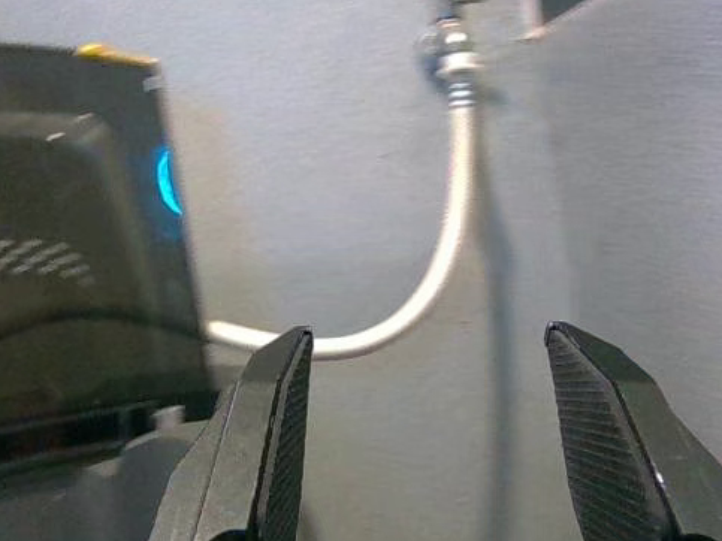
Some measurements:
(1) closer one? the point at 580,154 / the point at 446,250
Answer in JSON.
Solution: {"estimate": "point at 446,250"}
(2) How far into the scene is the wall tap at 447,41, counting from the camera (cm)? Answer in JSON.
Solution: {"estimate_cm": 53.4}
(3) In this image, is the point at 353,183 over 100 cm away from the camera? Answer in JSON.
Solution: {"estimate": false}
